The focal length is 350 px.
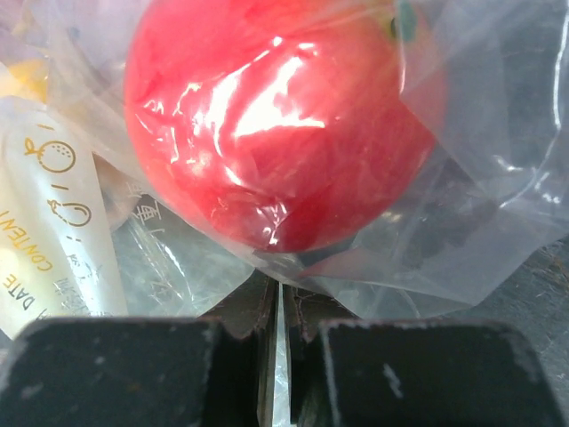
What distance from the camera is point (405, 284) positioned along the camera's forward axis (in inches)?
5.20

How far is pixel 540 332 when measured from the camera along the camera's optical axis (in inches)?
4.50

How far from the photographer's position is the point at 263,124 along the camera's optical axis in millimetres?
78

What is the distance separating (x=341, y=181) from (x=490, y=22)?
2.79 inches

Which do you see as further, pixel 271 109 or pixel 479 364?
pixel 271 109

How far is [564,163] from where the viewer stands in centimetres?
10.3

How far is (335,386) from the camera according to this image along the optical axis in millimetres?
31

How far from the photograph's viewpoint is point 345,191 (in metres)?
0.084

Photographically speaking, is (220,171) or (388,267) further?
(388,267)

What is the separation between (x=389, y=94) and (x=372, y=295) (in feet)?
0.286

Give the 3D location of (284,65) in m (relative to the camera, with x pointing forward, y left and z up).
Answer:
(0.075, 0.000, 0.032)

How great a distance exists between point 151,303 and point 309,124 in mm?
161

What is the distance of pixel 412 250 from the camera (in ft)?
0.415

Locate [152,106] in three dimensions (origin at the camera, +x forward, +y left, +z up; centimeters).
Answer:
(8.4, 3.2, 2.6)

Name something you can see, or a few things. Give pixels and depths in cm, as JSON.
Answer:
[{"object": "red fake fruit", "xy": [276, 124], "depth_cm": 7.7}]

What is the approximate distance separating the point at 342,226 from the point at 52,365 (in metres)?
0.069

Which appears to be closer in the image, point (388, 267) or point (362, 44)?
point (362, 44)

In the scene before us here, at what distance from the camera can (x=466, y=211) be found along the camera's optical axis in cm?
11.7
